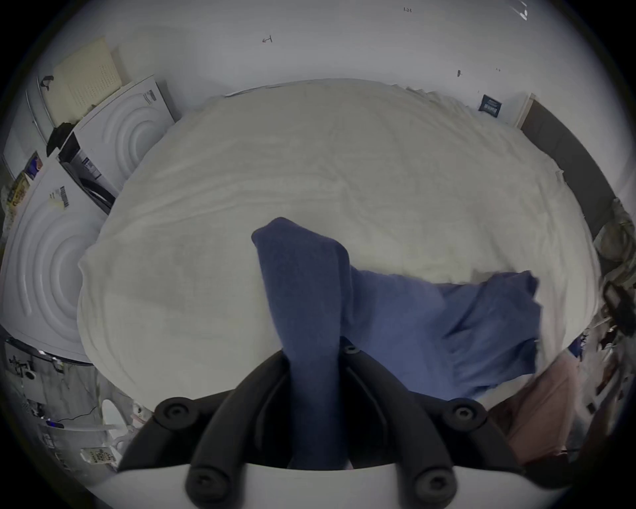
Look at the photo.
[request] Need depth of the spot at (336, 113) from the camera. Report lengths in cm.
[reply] Maybe 41.7 centimeters.
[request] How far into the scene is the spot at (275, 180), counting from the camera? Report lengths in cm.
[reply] 30.0 centimeters.
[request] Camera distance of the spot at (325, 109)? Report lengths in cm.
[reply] 43.0 centimeters from the camera.
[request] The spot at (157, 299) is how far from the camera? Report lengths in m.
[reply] It's 0.221 meters away.
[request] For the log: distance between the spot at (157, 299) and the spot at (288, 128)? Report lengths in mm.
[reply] Close to 446 millimeters.
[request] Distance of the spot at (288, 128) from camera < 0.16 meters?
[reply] No.
